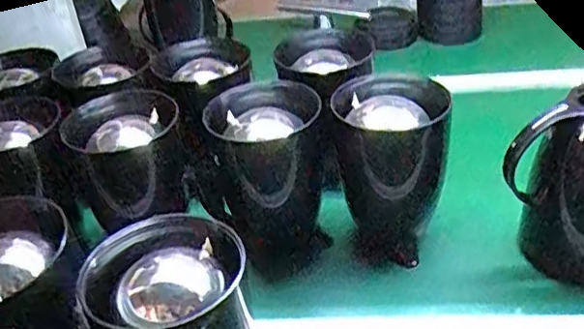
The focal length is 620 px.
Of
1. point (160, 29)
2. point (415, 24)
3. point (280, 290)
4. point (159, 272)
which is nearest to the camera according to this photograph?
point (159, 272)

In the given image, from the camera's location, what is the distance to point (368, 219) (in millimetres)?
724

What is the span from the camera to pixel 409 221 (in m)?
0.726

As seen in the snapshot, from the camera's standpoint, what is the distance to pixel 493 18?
1.276 m

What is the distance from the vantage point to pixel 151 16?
3.479ft

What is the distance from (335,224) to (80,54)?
1.564 feet

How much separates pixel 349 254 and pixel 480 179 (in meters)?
0.205

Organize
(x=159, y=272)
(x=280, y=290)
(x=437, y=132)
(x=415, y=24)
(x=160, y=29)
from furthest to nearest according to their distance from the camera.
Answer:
(x=415, y=24) → (x=160, y=29) → (x=280, y=290) → (x=437, y=132) → (x=159, y=272)

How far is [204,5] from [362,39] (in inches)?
13.27

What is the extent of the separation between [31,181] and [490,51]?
0.983 m

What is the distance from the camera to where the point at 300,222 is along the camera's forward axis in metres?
0.751

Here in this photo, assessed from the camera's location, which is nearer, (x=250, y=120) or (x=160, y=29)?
(x=250, y=120)

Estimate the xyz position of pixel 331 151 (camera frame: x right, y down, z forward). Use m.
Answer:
(0.045, -0.015, 0.703)

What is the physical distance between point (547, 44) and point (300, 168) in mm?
867

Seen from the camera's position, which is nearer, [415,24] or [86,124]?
[86,124]

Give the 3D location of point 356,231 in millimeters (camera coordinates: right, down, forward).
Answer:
(76, 79, 730)

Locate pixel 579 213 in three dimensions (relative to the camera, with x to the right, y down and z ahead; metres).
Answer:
(0.304, 0.052, 0.653)

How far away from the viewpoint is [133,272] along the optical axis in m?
0.510

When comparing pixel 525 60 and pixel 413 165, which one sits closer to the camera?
pixel 413 165

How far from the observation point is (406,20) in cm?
121.9

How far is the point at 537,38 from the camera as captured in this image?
132.4 centimetres

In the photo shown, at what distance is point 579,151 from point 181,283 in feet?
1.386

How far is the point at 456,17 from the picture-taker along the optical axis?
4.039 ft
